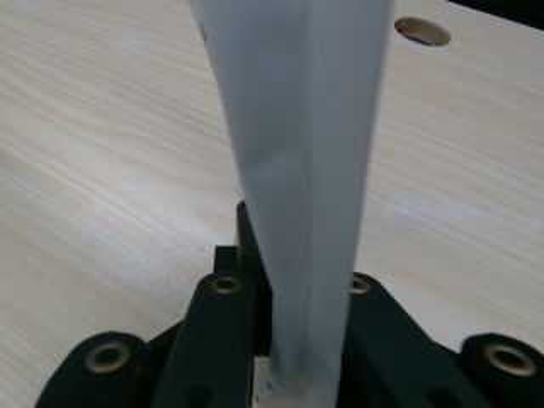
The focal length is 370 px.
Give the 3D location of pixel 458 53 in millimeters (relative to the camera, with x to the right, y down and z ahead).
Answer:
(153, -124, 319)

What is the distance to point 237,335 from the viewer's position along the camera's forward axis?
2.42 inches

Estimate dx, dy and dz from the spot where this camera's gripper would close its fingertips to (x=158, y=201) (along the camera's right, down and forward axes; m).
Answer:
(-0.055, -0.008, 0.067)

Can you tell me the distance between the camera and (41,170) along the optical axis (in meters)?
0.179

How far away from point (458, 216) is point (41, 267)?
0.207 metres

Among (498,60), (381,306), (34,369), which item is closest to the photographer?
(381,306)

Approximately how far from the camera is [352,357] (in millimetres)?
64

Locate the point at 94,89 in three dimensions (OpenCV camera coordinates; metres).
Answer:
(-0.112, -0.072, 0.222)

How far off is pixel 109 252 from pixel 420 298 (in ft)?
0.466

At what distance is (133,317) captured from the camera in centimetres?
14.5

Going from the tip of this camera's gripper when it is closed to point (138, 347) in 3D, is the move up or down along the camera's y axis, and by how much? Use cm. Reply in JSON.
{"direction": "down", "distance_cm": 1.7}

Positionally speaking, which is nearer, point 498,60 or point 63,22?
point 63,22

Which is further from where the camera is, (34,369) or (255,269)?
(34,369)

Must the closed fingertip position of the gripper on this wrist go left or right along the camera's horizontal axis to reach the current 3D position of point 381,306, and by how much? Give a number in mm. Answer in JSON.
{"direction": "right", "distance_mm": 23}

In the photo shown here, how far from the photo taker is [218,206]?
7.26 inches

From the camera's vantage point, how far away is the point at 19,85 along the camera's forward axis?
0.698 feet

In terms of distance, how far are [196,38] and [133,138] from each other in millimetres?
116

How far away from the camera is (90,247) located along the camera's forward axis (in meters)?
0.159

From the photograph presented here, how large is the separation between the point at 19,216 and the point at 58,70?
0.380ft

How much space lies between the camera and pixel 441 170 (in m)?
0.228

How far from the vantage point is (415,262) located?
185 millimetres

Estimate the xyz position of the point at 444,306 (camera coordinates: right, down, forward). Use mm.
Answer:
(77, 46, 173)

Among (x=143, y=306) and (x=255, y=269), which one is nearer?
(x=255, y=269)

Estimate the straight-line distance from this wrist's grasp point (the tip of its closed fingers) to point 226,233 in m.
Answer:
0.067

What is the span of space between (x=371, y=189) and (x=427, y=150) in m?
0.056

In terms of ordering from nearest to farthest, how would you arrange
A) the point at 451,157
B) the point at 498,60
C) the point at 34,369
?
1. the point at 34,369
2. the point at 451,157
3. the point at 498,60

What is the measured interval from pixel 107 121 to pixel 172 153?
0.046 meters
